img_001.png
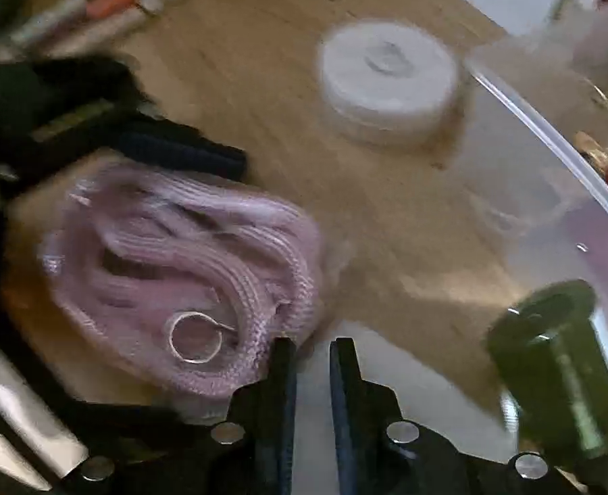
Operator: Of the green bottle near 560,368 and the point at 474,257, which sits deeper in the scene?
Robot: point at 474,257
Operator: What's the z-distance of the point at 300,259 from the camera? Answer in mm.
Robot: 144
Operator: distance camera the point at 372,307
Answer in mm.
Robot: 157
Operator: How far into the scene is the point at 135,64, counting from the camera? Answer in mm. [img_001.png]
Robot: 221
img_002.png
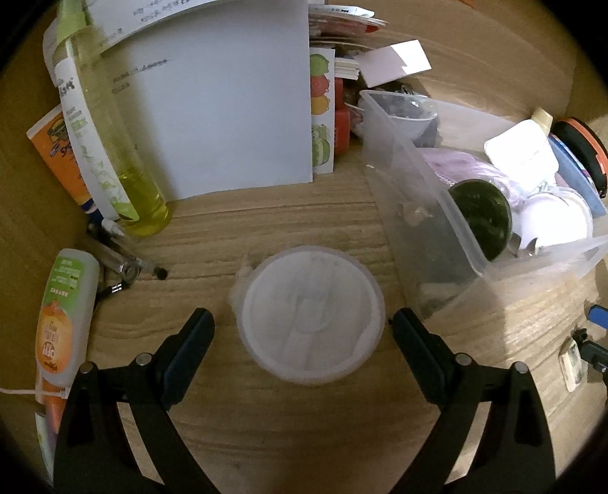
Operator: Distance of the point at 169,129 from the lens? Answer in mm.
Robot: 138
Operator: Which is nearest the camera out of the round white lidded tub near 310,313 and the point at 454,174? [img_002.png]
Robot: round white lidded tub near 310,313
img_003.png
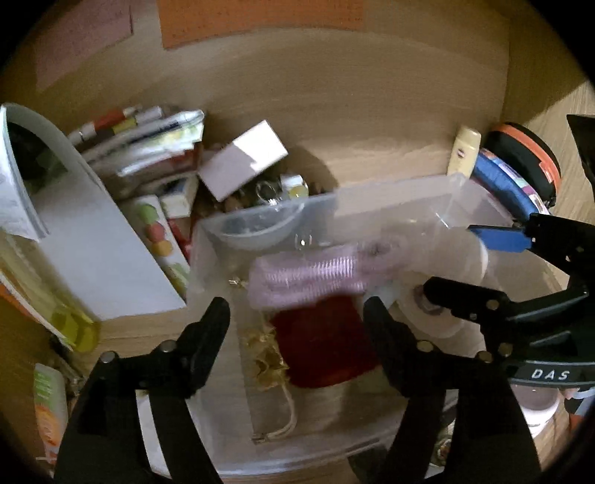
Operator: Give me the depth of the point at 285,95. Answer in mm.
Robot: 204
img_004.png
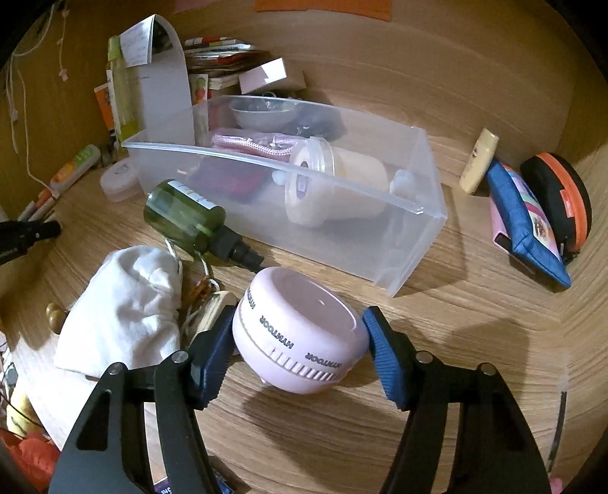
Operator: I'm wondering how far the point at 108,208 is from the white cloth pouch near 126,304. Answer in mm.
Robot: 187
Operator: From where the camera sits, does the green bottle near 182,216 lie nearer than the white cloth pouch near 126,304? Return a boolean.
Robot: False
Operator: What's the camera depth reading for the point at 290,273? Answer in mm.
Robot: 114
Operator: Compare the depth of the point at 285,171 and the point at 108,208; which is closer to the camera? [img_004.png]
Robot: point at 285,171
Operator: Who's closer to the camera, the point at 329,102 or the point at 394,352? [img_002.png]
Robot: point at 394,352
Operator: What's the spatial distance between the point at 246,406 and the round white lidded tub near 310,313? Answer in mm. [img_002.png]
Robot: 60
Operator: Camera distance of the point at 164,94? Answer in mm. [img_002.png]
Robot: 116
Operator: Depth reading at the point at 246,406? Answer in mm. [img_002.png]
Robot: 92
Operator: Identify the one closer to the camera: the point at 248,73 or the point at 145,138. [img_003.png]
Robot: point at 145,138
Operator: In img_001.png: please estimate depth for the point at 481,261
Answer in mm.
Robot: 162
